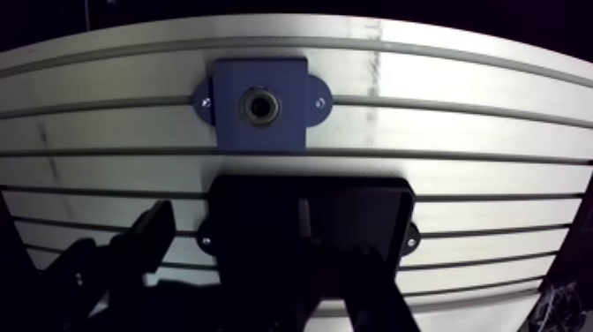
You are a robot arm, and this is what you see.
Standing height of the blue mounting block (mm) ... 27
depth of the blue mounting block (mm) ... 264
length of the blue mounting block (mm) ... 119
